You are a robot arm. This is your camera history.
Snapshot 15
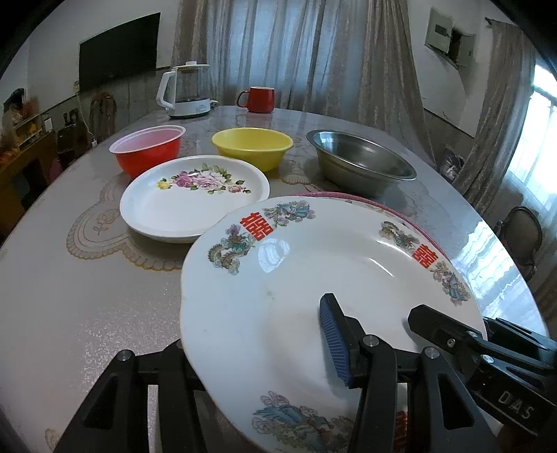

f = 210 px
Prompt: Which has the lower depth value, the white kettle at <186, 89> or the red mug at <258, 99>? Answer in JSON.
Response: {"result": "white kettle"}

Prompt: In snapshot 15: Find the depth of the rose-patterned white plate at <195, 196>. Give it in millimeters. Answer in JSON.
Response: {"result_mm": 222}

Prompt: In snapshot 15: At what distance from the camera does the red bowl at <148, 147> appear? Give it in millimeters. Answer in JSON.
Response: {"result_mm": 204}

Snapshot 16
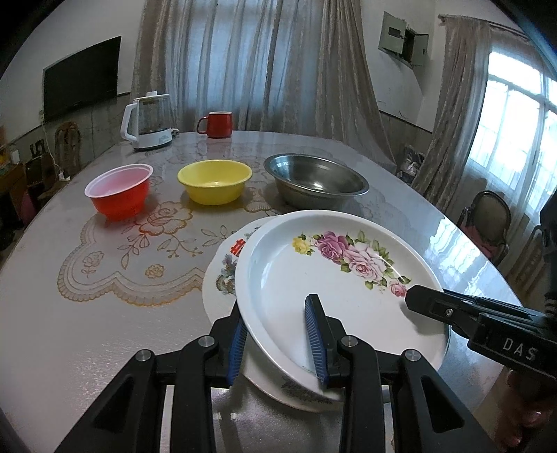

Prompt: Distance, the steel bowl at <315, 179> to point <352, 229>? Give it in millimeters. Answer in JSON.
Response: {"result_mm": 240}

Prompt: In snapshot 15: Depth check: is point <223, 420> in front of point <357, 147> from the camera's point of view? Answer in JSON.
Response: {"result": true}

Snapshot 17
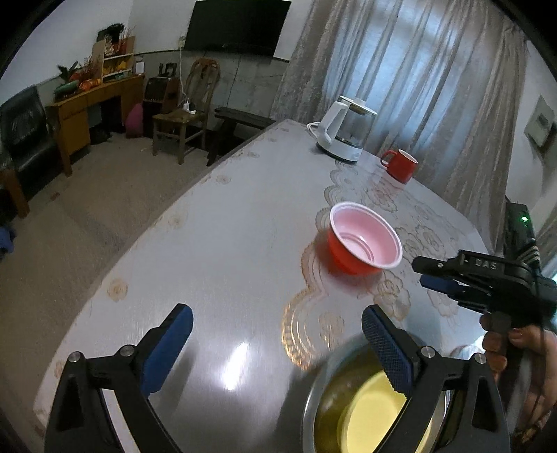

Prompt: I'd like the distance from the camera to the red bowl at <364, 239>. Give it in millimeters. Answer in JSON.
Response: {"result_mm": 316}

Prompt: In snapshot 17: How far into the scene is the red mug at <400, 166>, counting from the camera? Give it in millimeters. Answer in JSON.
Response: {"result_mm": 567}

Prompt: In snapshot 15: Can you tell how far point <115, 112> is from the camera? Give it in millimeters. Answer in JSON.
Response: {"result_mm": 1350}

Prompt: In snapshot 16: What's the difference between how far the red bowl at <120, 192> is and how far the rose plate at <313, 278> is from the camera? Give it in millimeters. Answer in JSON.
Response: {"result_mm": 64}

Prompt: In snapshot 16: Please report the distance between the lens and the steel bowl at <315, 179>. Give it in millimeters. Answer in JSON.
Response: {"result_mm": 393}

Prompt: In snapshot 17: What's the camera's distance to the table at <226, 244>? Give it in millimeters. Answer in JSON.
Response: {"result_mm": 258}

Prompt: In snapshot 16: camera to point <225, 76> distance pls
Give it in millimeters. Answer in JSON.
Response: {"result_mm": 1317}

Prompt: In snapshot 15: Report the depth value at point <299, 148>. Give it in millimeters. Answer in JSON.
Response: {"result_mm": 385}

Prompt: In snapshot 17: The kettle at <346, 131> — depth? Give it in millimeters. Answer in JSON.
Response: {"result_mm": 491}

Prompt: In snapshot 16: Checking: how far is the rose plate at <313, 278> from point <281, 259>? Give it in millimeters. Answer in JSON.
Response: {"result_mm": 27}

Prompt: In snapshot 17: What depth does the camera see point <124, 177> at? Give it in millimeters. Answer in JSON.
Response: {"result_mm": 1406}

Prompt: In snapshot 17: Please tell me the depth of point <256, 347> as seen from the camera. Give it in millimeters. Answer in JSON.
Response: {"result_mm": 187}

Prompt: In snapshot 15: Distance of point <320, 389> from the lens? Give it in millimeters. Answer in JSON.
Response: {"result_mm": 92}

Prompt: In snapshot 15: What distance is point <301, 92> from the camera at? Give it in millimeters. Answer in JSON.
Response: {"result_mm": 1474}

